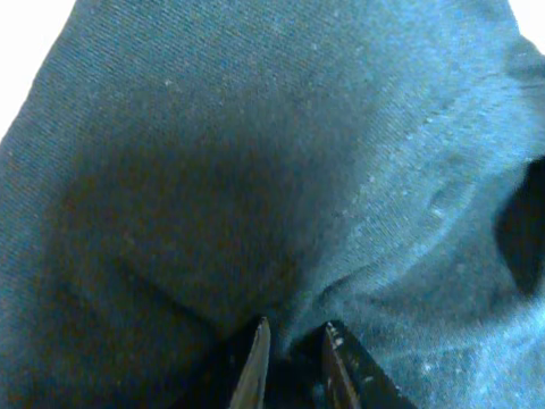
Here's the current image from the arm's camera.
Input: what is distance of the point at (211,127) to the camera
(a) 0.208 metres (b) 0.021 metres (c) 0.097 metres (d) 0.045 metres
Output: c
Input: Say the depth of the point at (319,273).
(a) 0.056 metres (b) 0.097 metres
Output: b
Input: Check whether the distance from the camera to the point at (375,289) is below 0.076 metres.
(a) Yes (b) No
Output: b
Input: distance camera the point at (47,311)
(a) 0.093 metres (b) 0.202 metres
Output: a
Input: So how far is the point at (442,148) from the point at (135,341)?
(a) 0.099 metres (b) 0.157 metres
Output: a
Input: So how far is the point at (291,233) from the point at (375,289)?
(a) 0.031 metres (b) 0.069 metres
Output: a
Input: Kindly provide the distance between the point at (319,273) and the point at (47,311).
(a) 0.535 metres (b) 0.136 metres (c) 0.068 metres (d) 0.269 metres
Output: c
